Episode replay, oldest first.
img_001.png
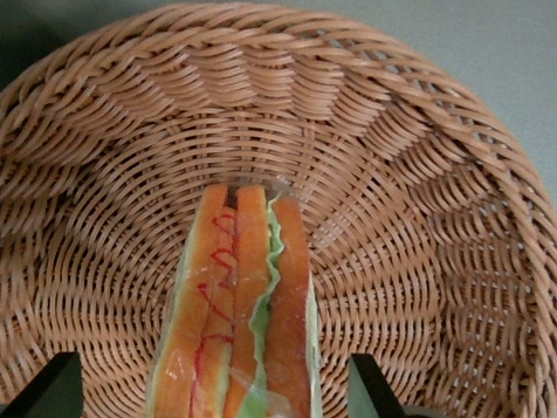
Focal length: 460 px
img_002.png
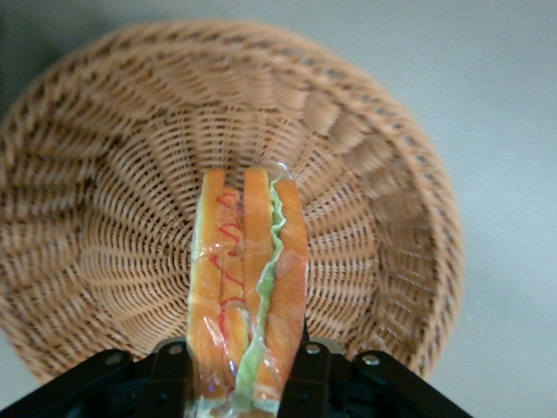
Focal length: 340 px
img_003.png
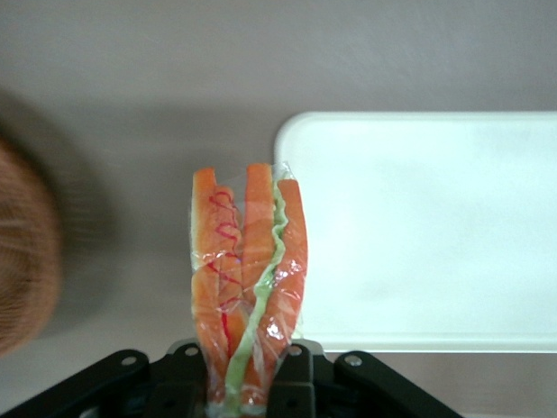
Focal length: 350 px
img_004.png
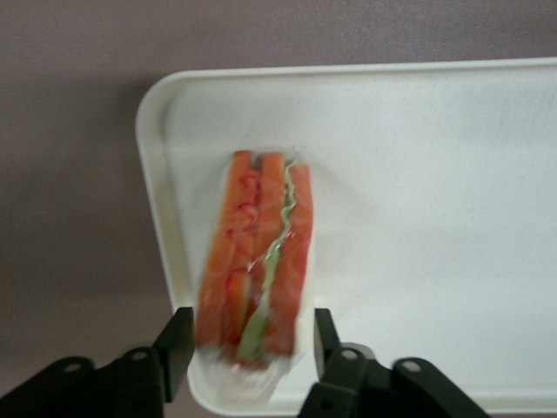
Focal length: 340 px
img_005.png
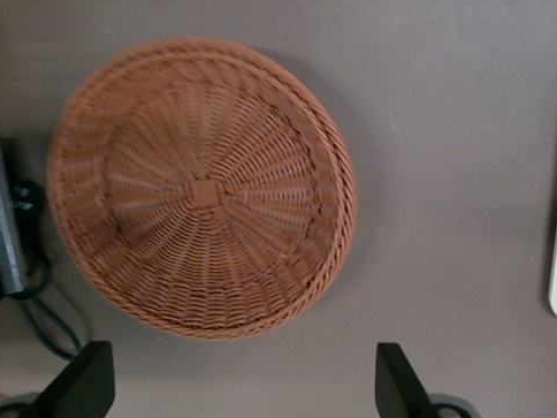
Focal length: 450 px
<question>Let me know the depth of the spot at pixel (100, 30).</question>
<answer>42.6 cm.</answer>
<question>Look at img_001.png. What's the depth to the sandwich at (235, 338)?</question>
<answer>14.1 cm.</answer>
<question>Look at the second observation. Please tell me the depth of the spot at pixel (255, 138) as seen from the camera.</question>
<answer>21.4 cm.</answer>
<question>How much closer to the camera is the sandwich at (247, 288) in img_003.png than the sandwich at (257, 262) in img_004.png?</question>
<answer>3.5 cm.</answer>
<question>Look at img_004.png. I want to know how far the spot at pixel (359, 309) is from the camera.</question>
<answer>24.7 cm.</answer>
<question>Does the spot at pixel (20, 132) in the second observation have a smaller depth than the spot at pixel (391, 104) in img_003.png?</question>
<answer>Yes.</answer>
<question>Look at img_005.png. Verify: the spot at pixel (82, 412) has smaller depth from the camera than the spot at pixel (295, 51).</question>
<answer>Yes.</answer>
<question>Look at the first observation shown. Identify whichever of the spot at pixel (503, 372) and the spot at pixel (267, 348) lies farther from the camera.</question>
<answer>The spot at pixel (503, 372).</answer>
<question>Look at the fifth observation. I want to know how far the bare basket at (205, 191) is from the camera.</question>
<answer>45.1 cm.</answer>
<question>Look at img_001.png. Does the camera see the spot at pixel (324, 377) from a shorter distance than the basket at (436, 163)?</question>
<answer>No.</answer>
